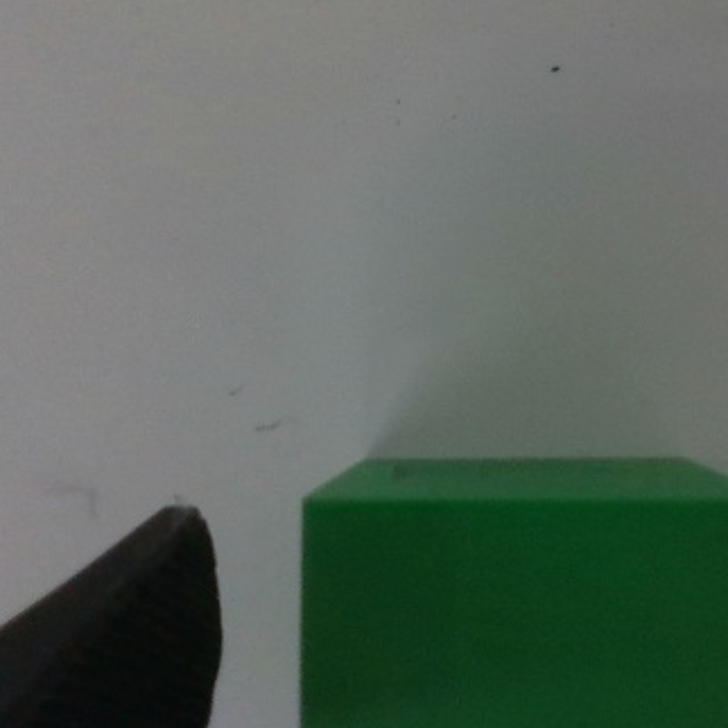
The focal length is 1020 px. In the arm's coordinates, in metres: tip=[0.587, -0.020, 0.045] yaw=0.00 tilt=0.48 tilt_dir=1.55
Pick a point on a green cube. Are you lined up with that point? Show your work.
Green cube: pixel (541, 591)
Where the gripper would land: (520, 601)
Offset right in the picture ≈ 0.002 m
Offset up in the picture ≈ 0.001 m
Picture right, in the arm's axes = (cos(yaw), sin(yaw)) = (cos(0.00), sin(0.00)) = (1.000, 0.000)
Picture up, in the arm's axes = (-sin(yaw), cos(yaw)) = (0.000, 1.000)
Move = offset right * picture right + offset up * picture up = 0.002 * (1.000, 0.000) + 0.001 * (0.000, 1.000) = (0.002, 0.001) m
Target = tip + move = (0.587, -0.020) + (0.002, 0.001) = (0.589, -0.019) m
Distance to move = sqrt(0.002^2 + 0.001^2) = 0.002 m
Lined up (within 0.02 m)? 0.002 < 0.02, so yes
